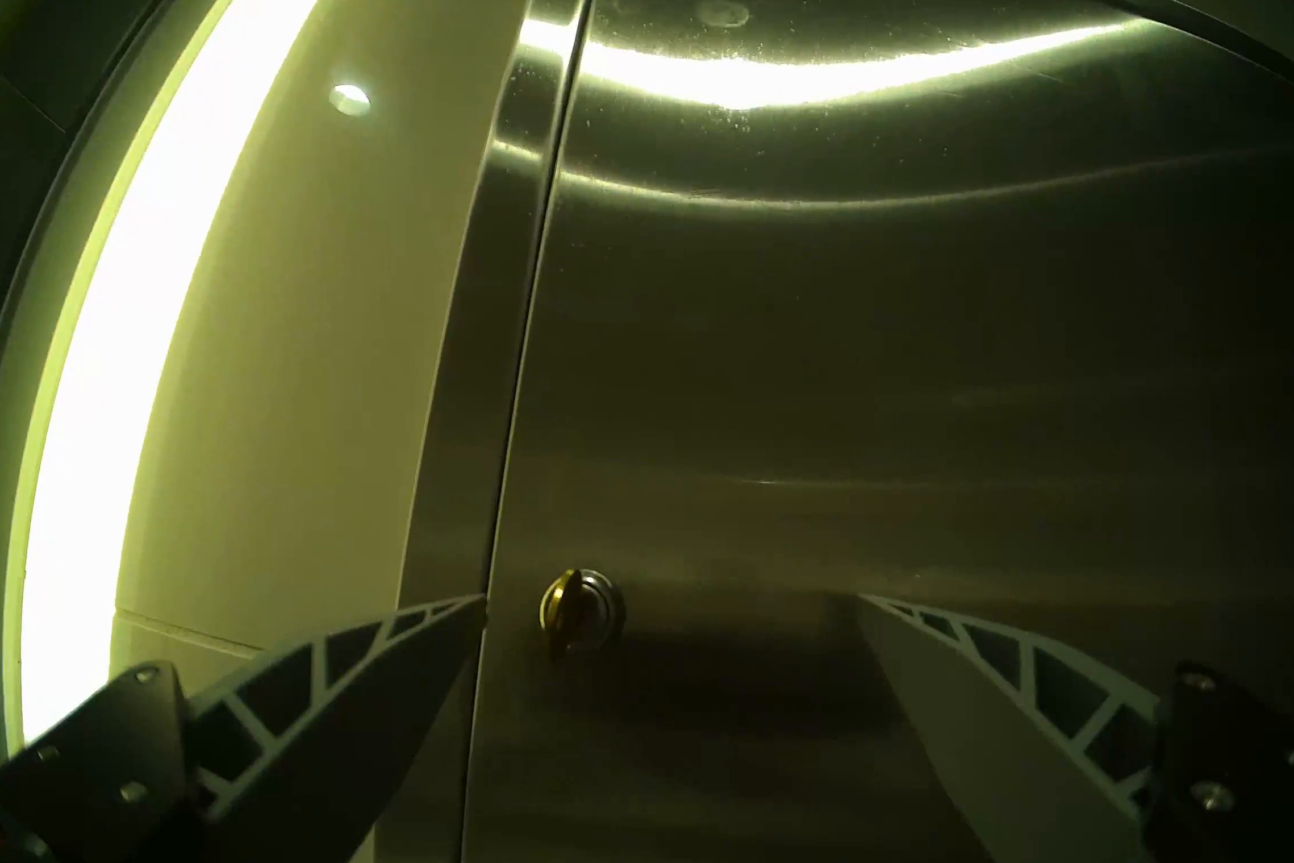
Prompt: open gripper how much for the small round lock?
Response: ~2.2 centimetres

